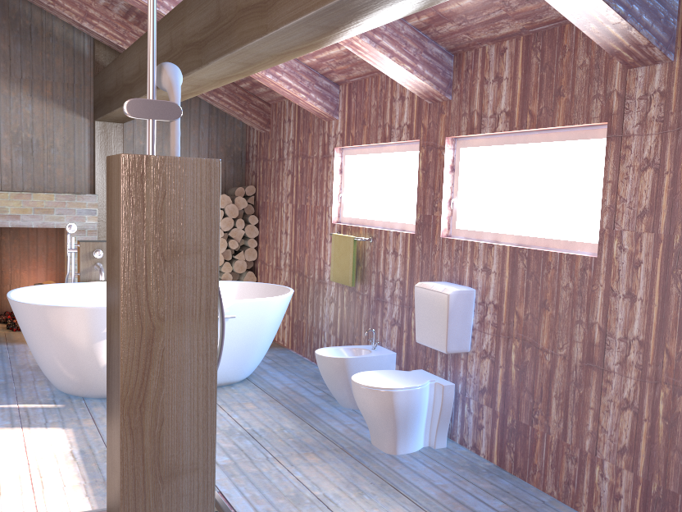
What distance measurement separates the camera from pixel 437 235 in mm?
4331

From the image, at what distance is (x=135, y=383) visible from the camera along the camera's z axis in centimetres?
189

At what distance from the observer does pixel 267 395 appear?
16.3ft

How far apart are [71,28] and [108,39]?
0.76 metres

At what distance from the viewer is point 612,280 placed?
3.09 meters

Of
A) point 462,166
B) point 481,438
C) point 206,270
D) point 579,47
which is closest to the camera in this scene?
point 206,270

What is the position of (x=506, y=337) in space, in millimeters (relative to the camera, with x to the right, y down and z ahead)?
(859, 422, 3734)

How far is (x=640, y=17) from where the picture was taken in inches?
107

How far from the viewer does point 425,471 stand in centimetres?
369

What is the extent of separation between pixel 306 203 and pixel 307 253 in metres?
0.42

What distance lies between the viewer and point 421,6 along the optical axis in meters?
2.24

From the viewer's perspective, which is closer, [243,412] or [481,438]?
[481,438]

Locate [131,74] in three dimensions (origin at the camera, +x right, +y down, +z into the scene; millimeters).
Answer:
(-1479, -1281, 5203)

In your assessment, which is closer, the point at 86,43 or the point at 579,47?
the point at 579,47

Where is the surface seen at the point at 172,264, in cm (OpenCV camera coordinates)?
(-44, 2, 190)

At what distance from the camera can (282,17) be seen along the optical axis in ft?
8.64

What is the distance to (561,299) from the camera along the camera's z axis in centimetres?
337

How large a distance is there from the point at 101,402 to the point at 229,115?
3.73 meters

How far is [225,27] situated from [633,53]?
172 cm

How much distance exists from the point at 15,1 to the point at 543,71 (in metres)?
5.13

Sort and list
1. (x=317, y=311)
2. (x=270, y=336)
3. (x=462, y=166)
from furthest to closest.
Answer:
1. (x=317, y=311)
2. (x=270, y=336)
3. (x=462, y=166)

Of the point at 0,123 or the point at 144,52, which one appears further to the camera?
the point at 0,123

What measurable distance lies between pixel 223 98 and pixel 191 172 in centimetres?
504
